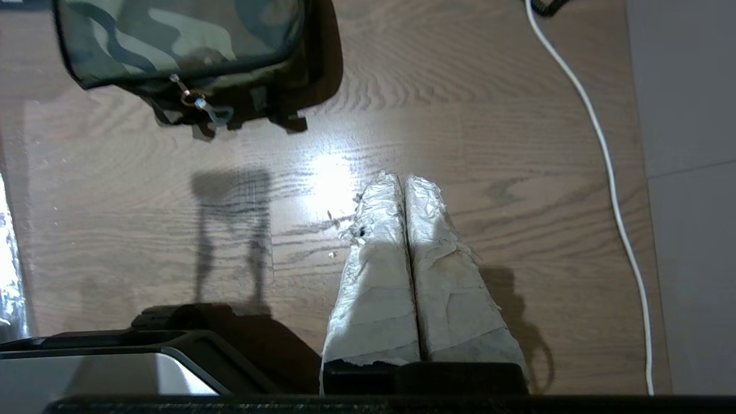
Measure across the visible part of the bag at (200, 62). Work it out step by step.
Physical size ≈ 29.9 cm
Edge pixels: (64, 62), (306, 62)
Size in pixels = 306 − 64 = 242 px
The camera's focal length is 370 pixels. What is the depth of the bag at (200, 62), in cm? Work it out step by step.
Distance from the camera = focal length × physical size / size in pixels = 370 × 29.9 / 242 = 45.7 cm
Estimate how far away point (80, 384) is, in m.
0.349
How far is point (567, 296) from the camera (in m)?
0.569
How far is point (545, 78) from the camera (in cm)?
58.3
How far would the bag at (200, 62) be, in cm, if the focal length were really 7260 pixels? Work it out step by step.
Distance from the camera = focal length × physical size / size in pixels = 7260 × 29.9 / 242 = 897.0 cm
